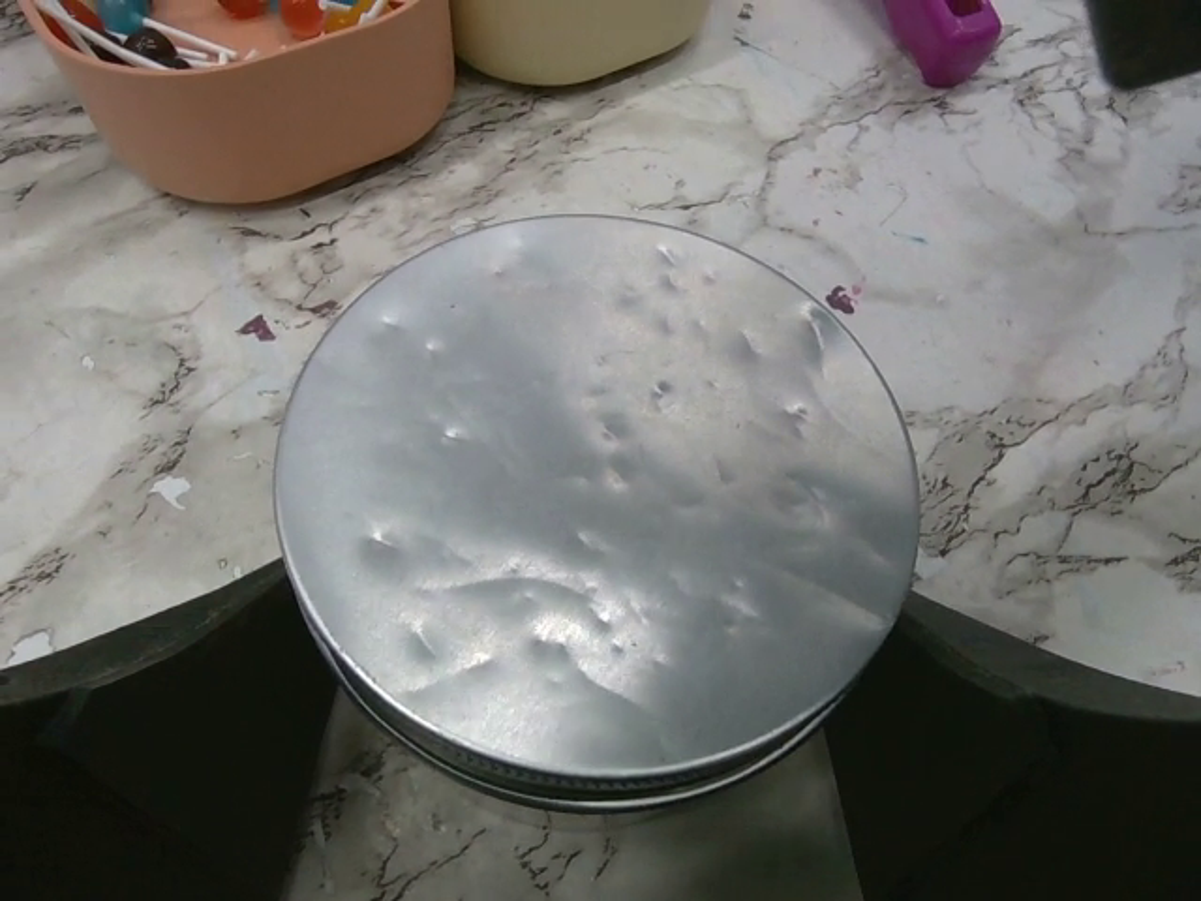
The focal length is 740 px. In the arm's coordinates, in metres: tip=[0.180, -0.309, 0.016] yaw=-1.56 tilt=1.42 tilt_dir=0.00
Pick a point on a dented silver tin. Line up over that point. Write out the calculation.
Dented silver tin: at (597, 498)
Spot straight below the gripper: (573, 553)
Offset right in the picture ≈ 0.002 m
Offset up in the picture ≈ -0.019 m, after correcting for the viewing angle (in raw pixels, the point is above the landing spot)
Picture right, in the arm's axes = (cos(yaw), sin(yaw)) = (cos(-1.56), sin(-1.56)) = (0.011, -1.000)
Picture up, in the arm's axes = (-sin(yaw), cos(yaw)) = (1.000, 0.011)
Move = offset right * picture right + offset up * picture up = 0.002 * (0.011, -1.000) + (-0.019) * (1.000, 0.011) = (-0.019, -0.002) m
New position = tip + move = (0.180, -0.309) + (-0.019, -0.002) = (0.161, -0.311) m
Distance to move = sqrt((-0.019)^2 + (-0.002)^2) = 0.019 m
Already lined up (within 0.02 m)? 0.019 < 0.02, so yes
